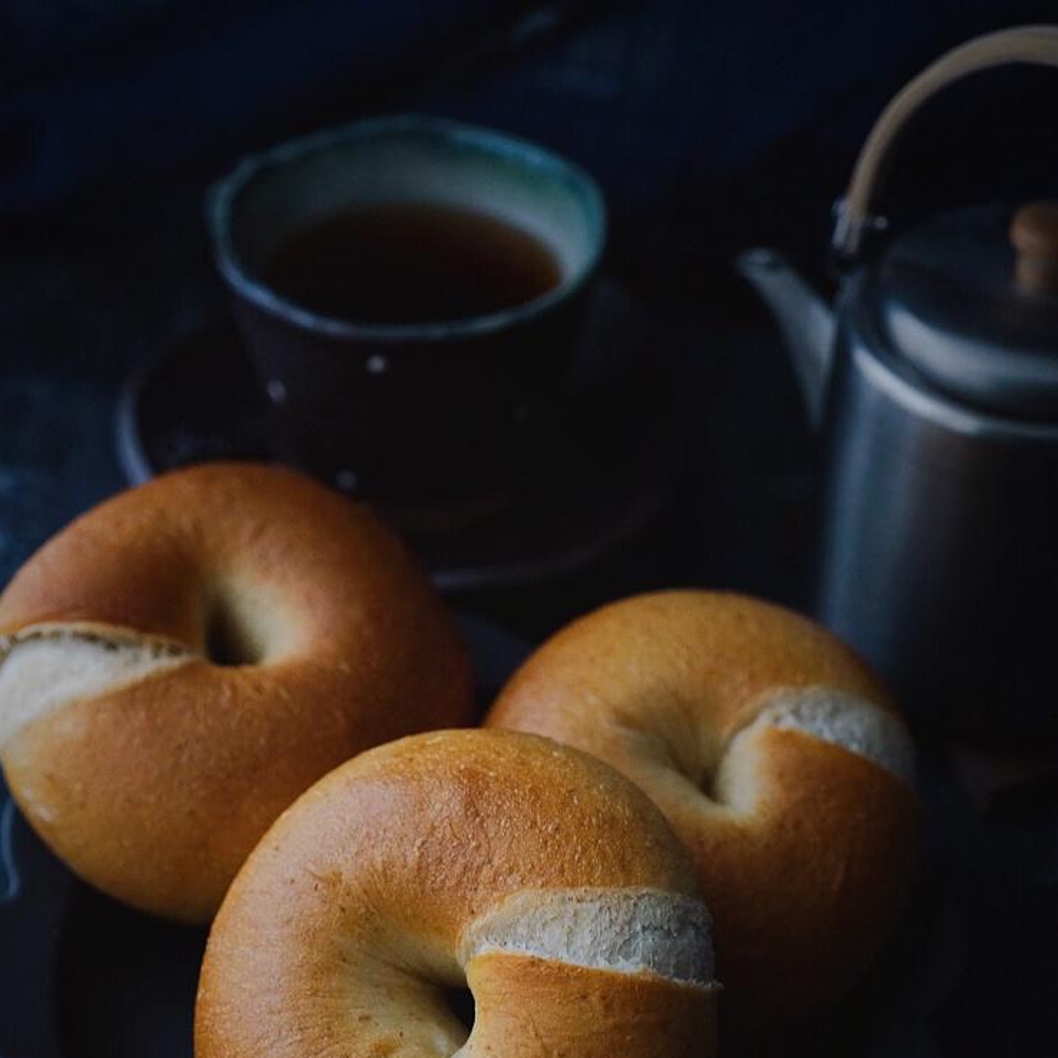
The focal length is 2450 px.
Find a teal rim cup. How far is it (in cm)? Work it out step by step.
Location: (412, 363)
Edge pixels: (375, 118), (439, 498)
Apparent size = sqrt((439 - 375)^2 + (498 - 118)^2) = 385 px
Physical size: about 9.5 cm
Depth = focal length * physical size / apparent size = 2450 * 9.5 / 385 = 60.5 cm
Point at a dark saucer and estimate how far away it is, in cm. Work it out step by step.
Location: (465, 536)
Edge pixels: (116, 417), (673, 471)
Apparent size = sqrt((673 - 116)^2 + (471 - 417)^2) = 560 px
Physical size: about 14.5 cm
Depth = focal length * physical size / apparent size = 2450 * 14.5 / 560 = 63.4 cm
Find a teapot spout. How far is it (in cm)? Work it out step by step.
Location: (796, 323)
Edge pixels: (765, 250), (821, 417)
Apparent size = sqrt((821 - 765)^2 + (417 - 250)^2) = 176 px
Physical size: about 4.3 cm
Depth = focal length * physical size / apparent size = 2450 * 4.3 / 176 = 59.9 cm
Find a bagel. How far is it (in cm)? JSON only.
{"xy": [388, 1035], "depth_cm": 45.6}
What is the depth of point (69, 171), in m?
0.713
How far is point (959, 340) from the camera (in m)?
0.528
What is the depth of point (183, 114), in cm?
70.4
